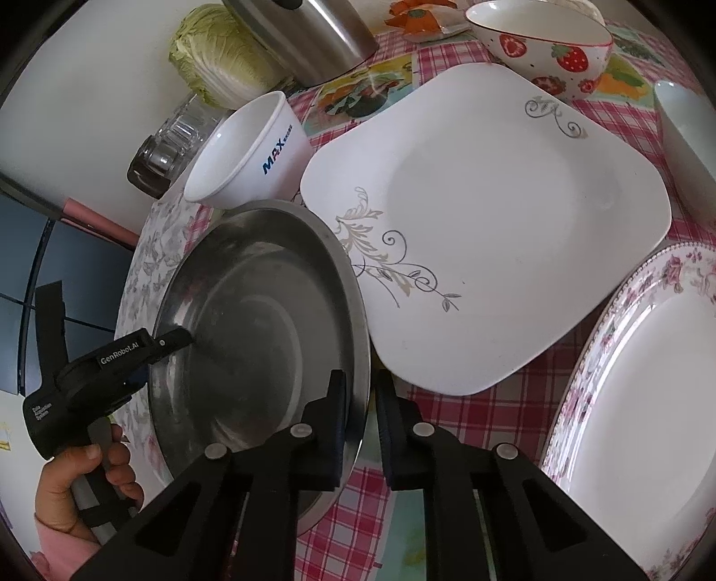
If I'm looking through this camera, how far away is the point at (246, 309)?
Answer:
194 mm
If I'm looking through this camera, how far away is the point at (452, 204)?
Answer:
132 mm
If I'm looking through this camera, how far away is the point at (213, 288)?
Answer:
218 mm
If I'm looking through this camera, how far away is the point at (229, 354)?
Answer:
192 mm
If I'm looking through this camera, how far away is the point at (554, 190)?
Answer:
103 mm
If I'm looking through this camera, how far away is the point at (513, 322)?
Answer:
95 mm
